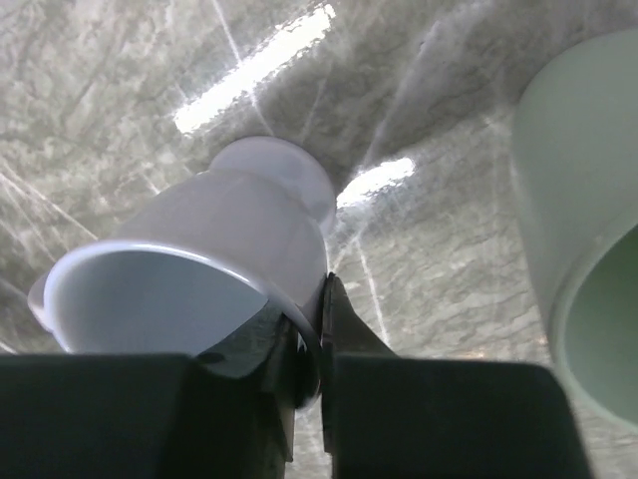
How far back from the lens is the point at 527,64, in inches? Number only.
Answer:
5.5
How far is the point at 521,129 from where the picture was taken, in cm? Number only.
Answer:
12.8
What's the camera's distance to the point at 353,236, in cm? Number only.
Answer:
19.9
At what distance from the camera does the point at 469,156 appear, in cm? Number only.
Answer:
16.4
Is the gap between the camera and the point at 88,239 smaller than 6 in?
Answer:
no
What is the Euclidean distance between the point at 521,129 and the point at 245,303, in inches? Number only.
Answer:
4.9
